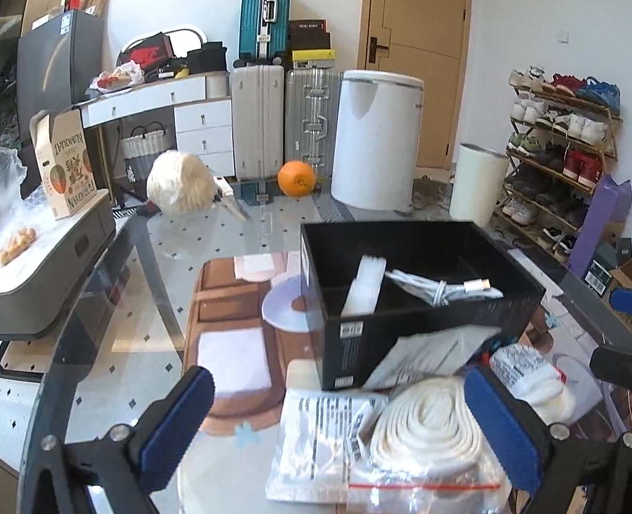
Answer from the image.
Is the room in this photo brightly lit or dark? The room is brightly lit.
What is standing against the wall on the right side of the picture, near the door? It is a rack filled with pairs of shoes.
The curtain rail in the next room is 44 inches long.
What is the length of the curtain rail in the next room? 44 inches
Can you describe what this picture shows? A robot gripper's blue-padded fingers reach over a glass table holding an open black box, a cable and plastic packets, with a furnished room behind.
What's the distance to the printed plastic bag at column 318, row 439 from the camera position? I need it in millimetres. Reply in plain English. In this image, the depth of the printed plastic bag at column 318, row 439 is roughly 164 mm.
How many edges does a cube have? Twelve edges
How far into the scene is the white bin at column 376, row 142, counting from the camera? I need it in millimetres. Reply in plain English. The white bin at column 376, row 142 sits 430 mm from the camera.
